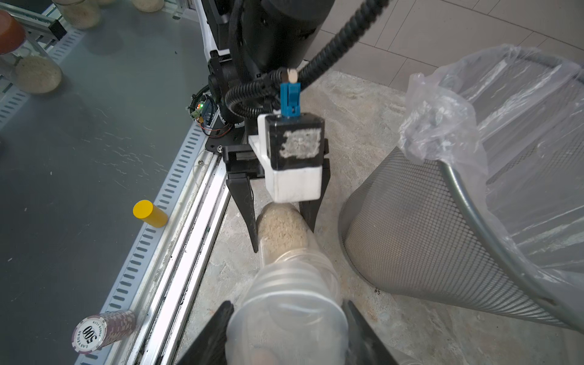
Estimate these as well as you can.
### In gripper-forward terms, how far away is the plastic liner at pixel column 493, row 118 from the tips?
21 cm ahead.

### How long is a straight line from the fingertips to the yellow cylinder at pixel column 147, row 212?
I estimate 33 cm.

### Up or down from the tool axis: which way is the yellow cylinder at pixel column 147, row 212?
Move the gripper down.

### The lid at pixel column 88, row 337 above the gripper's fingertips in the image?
No.

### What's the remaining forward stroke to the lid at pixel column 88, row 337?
Close to 10 cm.

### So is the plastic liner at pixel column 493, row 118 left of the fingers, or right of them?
Right, that's it.

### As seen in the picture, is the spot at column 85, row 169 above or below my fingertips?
In the picture, the spot at column 85, row 169 is above the fingertips.

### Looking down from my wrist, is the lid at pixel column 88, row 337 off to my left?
Yes.

